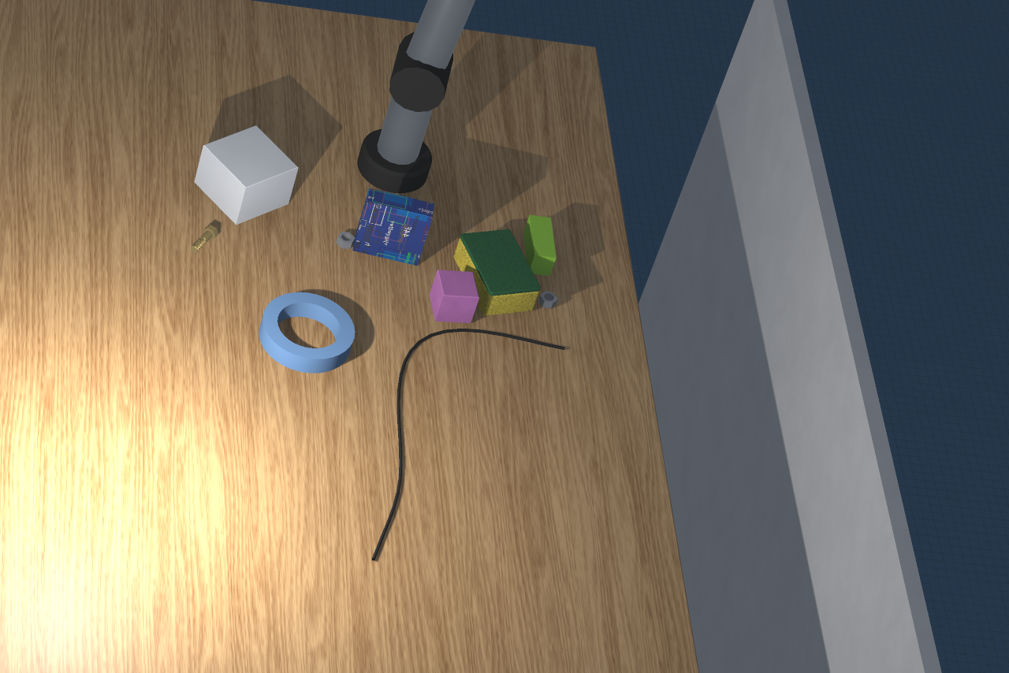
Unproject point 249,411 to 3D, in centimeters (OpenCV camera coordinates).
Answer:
(-29.5, 8.7, 390.1)

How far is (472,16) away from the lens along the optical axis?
5.638 meters

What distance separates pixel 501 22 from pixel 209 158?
1602 millimetres

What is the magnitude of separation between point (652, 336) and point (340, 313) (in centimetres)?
90.5

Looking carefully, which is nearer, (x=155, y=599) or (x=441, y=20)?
(x=155, y=599)

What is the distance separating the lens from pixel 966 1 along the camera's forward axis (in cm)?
601.9

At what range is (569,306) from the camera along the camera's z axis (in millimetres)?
4164

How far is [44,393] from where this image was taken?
151.22 inches

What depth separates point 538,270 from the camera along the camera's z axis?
13.738 feet

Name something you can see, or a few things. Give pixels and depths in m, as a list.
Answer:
- nut (549,297): 4.160 m

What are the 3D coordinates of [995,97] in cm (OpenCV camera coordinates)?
(85.1, -41.4, 583.7)

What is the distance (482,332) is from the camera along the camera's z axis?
161.03 inches

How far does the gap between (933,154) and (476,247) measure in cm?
173.0

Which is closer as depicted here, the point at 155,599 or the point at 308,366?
the point at 155,599

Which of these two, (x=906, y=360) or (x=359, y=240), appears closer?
(x=359, y=240)

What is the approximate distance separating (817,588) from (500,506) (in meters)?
0.410

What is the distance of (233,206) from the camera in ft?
13.483

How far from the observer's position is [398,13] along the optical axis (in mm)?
5593
